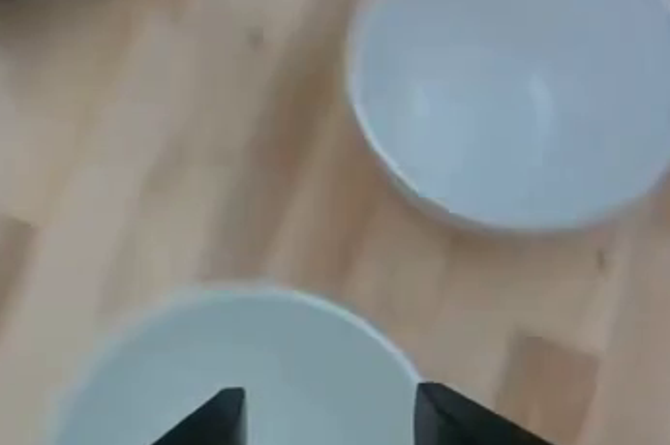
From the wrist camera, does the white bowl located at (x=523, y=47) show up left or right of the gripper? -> Right.
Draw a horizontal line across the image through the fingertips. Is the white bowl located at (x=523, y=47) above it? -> Yes.
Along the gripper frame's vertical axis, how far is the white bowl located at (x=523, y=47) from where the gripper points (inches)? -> 2.8 in up.
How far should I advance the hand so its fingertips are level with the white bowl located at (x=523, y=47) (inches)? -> About 10.6 in.
